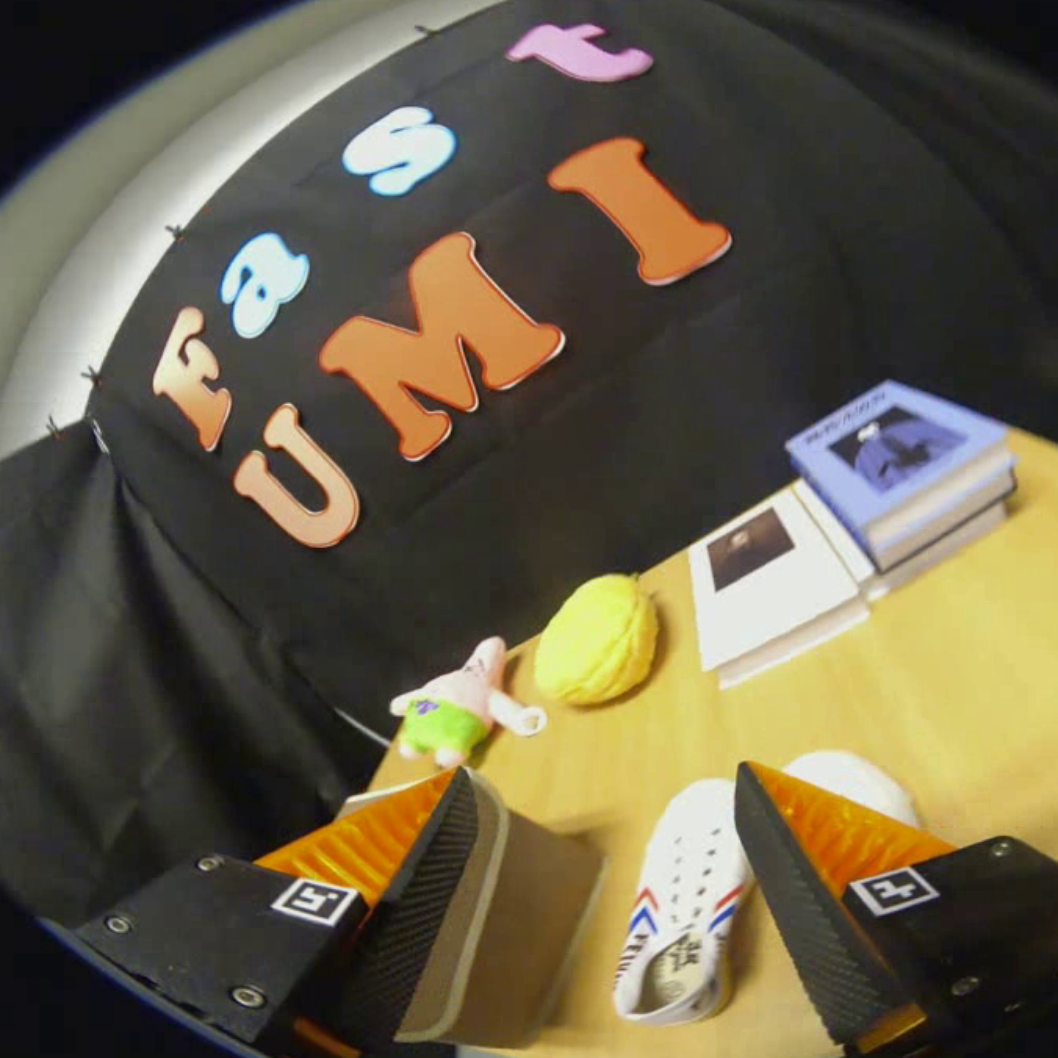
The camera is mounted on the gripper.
State whether the yellow bumpy ball lies to the right or left of the white book located at (773,581) as seen in the image. -> Left
quick one: does the blue book located at (906,459) move right or left to get to the yellow bumpy ball? -> Left
If someone slid the yellow bumpy ball over to the blue book located at (906,459), would it travel up or down in the frame? -> Up
Does the yellow bumpy ball have a width smaller than 200 mm? True or false? -> True
